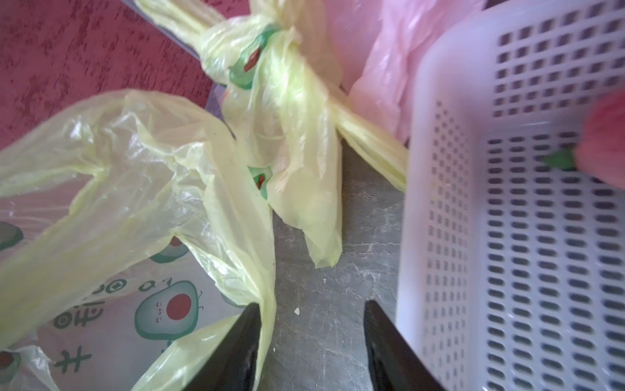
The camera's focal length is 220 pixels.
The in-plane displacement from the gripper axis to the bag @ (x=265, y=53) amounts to 1 inch to the left and 4 inches up.
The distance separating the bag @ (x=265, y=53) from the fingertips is 6 inches.
